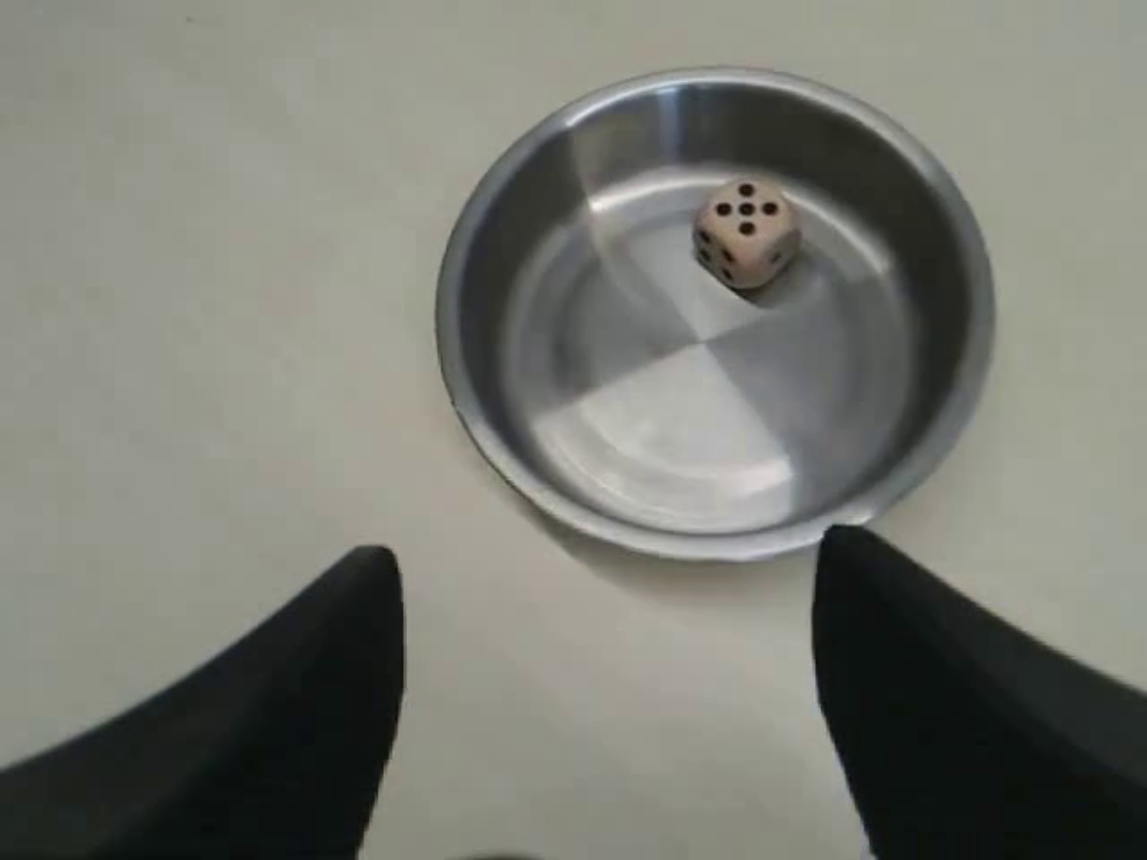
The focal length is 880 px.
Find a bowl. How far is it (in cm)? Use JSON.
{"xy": [678, 416], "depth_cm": 31.9}
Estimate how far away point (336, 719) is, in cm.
9.3
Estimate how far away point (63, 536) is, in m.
0.336
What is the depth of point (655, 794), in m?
0.274
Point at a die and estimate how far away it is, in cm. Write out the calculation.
Pixel: (746, 232)
Edge pixels: (710, 270), (784, 195)
Span in pixels = √((784 − 710)² + (270 − 195)²) = 105 px
Actual span ≈ 3.7 cm
Distance from the camera = focal length × actual span / span in pixels = 880 × 3.7 / 105 = 31.0 cm
